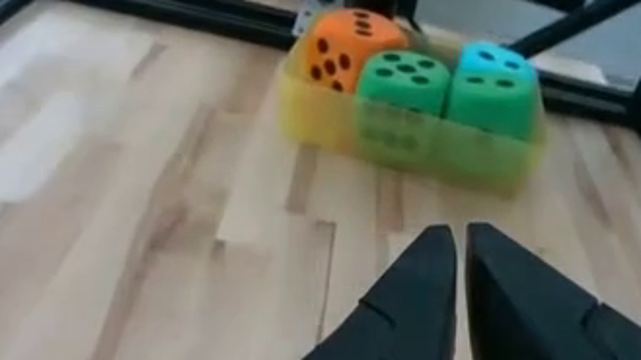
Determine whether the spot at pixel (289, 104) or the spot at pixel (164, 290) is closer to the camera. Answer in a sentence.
Measured from the camera, the closer of the spot at pixel (289, 104) and the spot at pixel (164, 290) is the spot at pixel (164, 290).
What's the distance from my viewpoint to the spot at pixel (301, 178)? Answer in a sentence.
The spot at pixel (301, 178) sits 558 mm from the camera.
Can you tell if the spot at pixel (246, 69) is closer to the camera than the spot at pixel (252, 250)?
no
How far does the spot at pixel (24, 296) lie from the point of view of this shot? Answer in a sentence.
The z-distance from the camera to the spot at pixel (24, 296) is 418 mm.
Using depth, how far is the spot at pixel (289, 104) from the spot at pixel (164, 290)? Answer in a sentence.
The distance separating the spot at pixel (289, 104) and the spot at pixel (164, 290) is roughly 211 mm.
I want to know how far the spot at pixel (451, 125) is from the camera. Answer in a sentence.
From the viewpoint of this photo, the spot at pixel (451, 125) is 548 mm away.
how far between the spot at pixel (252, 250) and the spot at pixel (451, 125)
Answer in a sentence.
The vector from the spot at pixel (252, 250) to the spot at pixel (451, 125) has a length of 203 mm.
